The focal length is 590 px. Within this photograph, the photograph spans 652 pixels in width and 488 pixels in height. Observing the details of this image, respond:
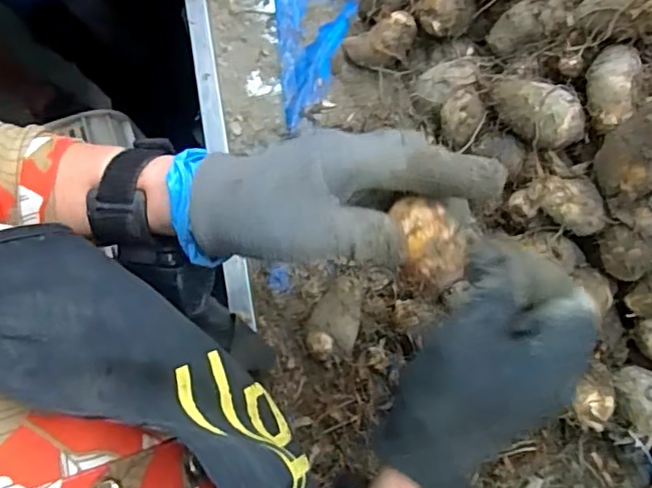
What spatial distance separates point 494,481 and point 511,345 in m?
0.229

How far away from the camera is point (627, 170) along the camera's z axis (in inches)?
14.99

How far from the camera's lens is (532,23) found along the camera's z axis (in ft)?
1.526

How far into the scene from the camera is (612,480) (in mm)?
455

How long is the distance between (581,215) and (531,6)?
0.592 ft

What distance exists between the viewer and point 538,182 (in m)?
0.403

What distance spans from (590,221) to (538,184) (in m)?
0.045

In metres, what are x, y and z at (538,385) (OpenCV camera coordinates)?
(0.093, 0.062, 0.259)

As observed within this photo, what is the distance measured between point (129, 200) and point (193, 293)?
0.221 feet

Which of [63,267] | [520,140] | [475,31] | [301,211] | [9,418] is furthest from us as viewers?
[475,31]

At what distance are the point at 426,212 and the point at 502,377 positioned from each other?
0.086 m

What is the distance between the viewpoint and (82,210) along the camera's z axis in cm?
32.1

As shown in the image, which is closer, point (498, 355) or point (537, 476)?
point (498, 355)

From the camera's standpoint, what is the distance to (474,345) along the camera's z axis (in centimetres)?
26.9

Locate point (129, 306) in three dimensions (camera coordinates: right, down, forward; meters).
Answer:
(-0.086, 0.027, 0.262)

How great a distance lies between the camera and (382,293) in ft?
1.639

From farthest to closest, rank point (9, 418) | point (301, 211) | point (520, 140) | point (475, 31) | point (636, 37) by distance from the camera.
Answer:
1. point (475, 31)
2. point (520, 140)
3. point (636, 37)
4. point (301, 211)
5. point (9, 418)

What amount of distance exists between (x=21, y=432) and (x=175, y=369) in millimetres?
72

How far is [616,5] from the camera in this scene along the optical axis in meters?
0.386

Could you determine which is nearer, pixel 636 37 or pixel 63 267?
pixel 63 267

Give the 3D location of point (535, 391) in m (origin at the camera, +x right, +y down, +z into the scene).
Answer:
(0.092, 0.065, 0.259)

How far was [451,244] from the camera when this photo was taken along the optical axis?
0.291m

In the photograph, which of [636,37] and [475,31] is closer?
[636,37]
